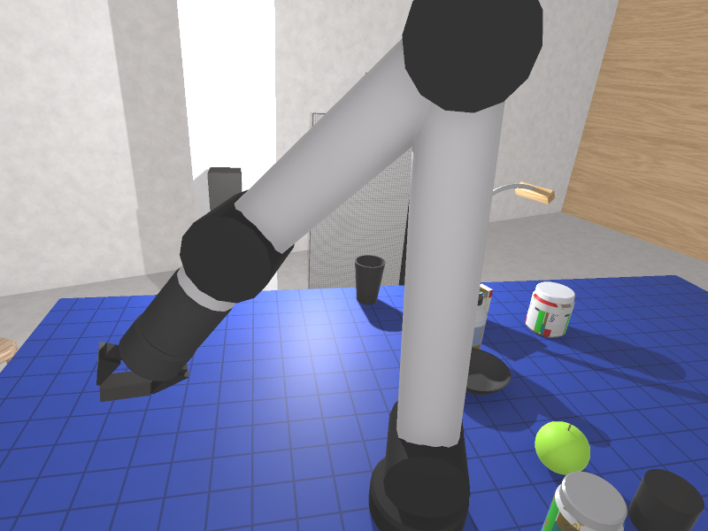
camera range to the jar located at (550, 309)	89.2 centimeters
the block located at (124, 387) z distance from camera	51.9 centimeters
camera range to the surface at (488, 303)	94.3 centimeters
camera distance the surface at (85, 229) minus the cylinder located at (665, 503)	188.4 centimeters
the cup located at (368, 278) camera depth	96.2 centimeters
